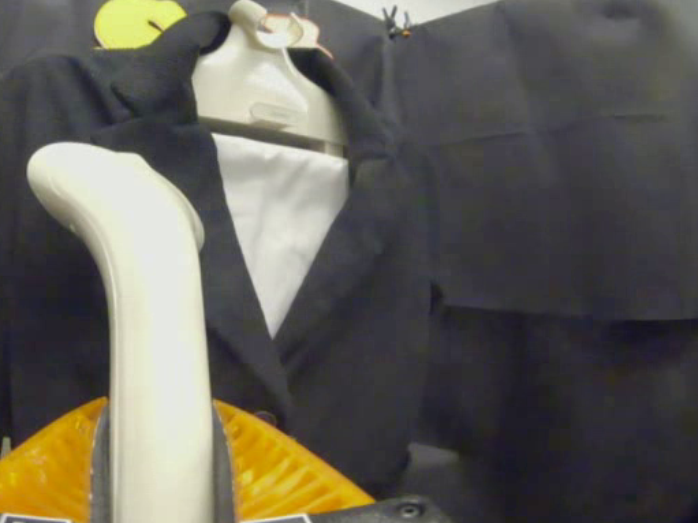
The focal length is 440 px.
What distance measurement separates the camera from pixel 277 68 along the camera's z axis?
0.314 meters

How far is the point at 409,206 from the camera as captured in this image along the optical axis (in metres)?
0.347

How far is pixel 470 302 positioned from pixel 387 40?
74.9 centimetres

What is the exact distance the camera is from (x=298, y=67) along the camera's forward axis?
337 millimetres

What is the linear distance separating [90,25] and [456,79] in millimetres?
754

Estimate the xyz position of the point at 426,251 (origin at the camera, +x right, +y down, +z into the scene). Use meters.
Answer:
(0.068, -0.008, 0.373)

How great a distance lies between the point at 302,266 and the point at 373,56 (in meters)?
0.901

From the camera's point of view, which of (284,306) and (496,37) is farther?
(496,37)

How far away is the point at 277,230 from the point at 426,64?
854 mm

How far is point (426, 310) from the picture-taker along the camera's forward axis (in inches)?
14.40

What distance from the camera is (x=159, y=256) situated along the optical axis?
125 millimetres

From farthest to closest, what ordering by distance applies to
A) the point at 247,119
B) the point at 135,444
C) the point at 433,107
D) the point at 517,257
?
the point at 433,107
the point at 517,257
the point at 247,119
the point at 135,444

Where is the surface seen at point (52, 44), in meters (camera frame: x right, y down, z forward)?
(-0.449, -0.417, 0.513)

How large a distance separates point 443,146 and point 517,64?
0.891 ft

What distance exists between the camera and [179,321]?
0.121 metres

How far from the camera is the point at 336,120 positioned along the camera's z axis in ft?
1.117

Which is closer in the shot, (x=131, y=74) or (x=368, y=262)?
(x=131, y=74)

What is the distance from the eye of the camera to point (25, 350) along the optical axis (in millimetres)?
187

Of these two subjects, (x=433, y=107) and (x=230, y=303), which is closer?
(x=230, y=303)

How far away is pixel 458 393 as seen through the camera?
36.76 inches

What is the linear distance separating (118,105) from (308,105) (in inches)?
5.92

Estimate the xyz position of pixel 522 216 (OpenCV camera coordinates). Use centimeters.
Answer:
(33.8, -8.3, 77.9)

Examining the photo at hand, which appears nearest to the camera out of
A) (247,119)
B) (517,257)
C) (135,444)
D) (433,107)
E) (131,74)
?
(135,444)
